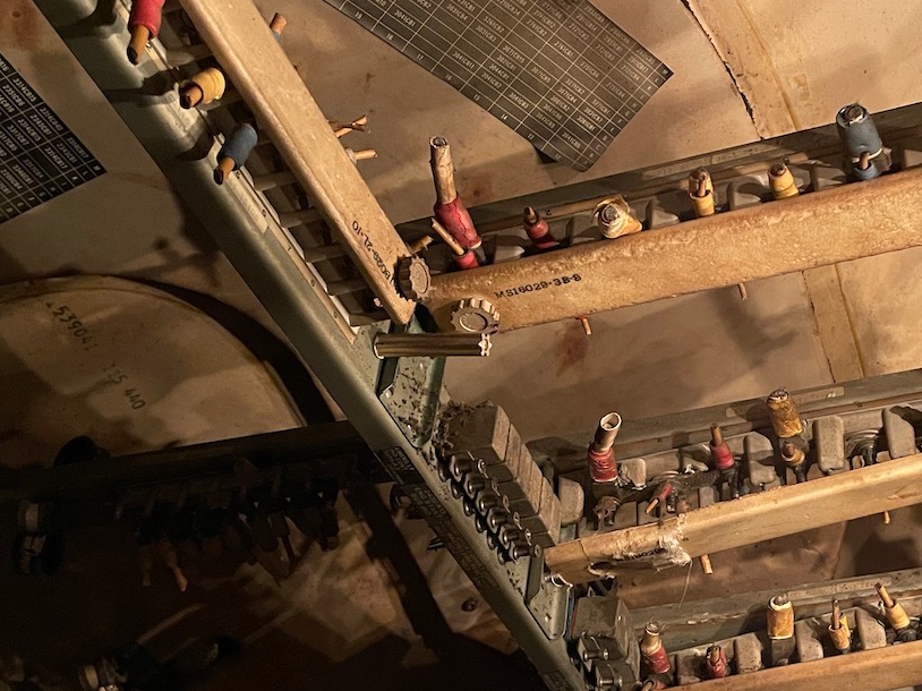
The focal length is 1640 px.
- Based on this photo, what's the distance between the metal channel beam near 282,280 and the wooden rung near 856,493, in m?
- About 0.263 m.
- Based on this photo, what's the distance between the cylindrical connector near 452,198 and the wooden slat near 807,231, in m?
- About 0.132 m.
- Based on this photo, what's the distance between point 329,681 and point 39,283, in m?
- About 0.263 m.
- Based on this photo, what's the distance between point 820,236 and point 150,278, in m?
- About 0.353 m.
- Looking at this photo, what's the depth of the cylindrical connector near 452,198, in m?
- About 0.606 m.
